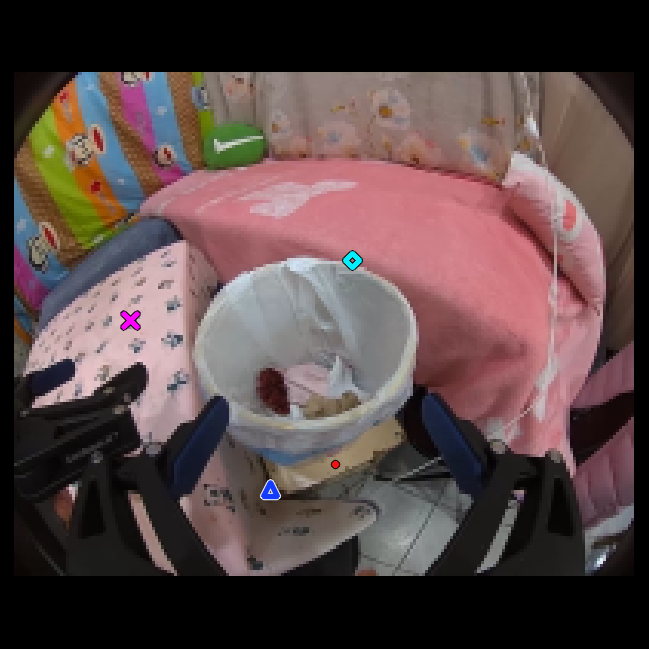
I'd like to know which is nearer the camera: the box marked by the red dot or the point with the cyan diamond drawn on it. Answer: the point with the cyan diamond drawn on it
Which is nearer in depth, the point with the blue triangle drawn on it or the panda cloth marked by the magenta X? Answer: the panda cloth marked by the magenta X
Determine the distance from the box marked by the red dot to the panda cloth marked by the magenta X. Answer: around 43.5 centimetres
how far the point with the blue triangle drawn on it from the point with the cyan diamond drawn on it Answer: around 40.5 centimetres
